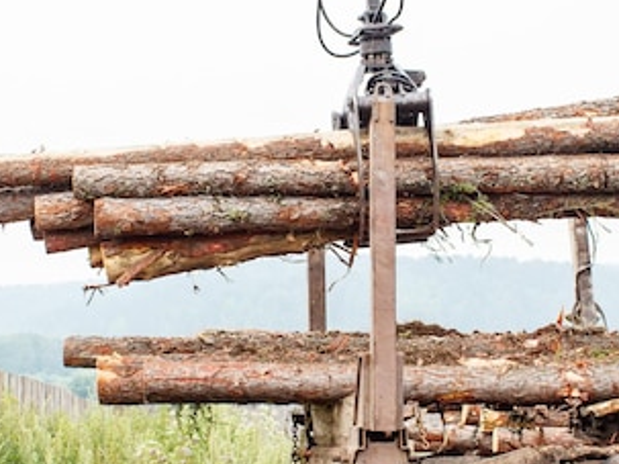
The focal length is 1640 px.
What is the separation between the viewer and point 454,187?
32.3 ft

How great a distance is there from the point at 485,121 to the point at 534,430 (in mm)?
2174

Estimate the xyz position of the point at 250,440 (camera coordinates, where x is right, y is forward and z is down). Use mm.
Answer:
(-470, 12972, 1652)

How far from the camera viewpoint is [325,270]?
1168 centimetres

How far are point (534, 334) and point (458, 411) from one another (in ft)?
3.90

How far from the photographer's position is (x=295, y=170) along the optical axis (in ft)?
31.9

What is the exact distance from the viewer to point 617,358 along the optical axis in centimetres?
965

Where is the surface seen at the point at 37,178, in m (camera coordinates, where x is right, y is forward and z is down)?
(-1.66, 9.99, -0.32)

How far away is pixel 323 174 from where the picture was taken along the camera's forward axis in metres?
9.73

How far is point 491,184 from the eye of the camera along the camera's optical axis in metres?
9.92

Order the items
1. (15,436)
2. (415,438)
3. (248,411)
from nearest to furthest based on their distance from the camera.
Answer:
(415,438), (15,436), (248,411)

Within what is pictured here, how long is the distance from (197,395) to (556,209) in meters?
2.57

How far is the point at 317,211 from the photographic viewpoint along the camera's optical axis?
383 inches

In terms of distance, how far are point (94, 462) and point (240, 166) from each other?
2.94m

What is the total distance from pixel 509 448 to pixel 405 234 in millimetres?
1637

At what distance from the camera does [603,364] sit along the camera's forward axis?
949 centimetres

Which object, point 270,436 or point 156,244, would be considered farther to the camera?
point 270,436

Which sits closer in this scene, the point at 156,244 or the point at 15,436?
the point at 156,244

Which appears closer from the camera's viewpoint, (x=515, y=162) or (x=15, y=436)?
(x=515, y=162)

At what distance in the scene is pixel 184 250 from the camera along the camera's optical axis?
9839mm

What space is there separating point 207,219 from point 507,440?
219 centimetres

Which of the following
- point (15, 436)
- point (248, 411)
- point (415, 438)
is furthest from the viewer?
point (248, 411)

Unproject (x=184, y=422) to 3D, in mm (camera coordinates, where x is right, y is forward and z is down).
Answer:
(-979, 12862, 1493)
